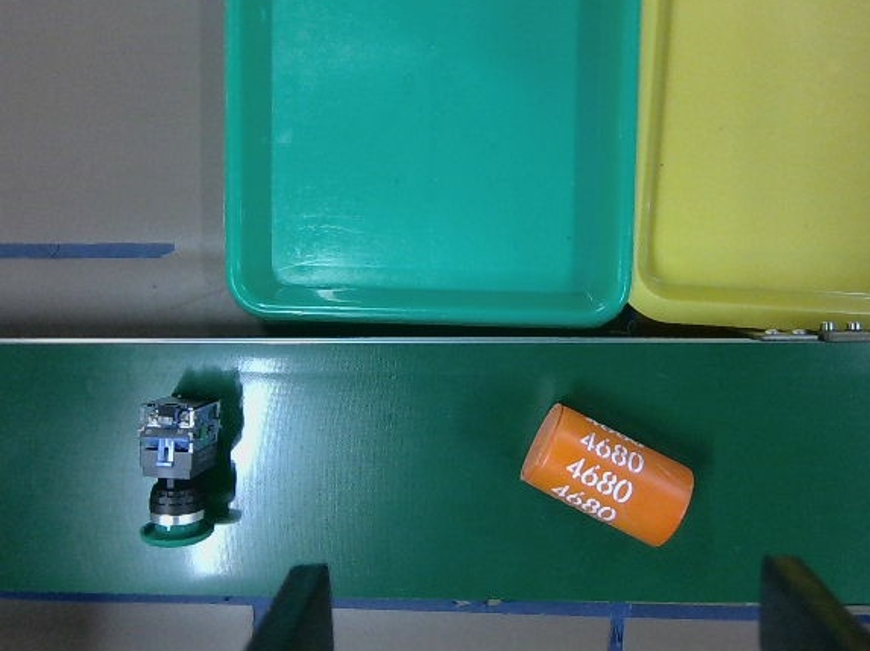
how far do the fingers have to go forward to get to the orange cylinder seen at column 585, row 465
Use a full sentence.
Along where the gripper points, the separation between its tips and the orange cylinder seen at column 585, row 465 is 205 millimetres.
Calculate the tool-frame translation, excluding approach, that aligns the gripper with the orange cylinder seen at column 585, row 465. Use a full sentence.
In the gripper's frame, pointing the fingers straight at the orange cylinder seen at column 585, row 465 calls for a shift of 38 millimetres to the right and 40 millimetres down.
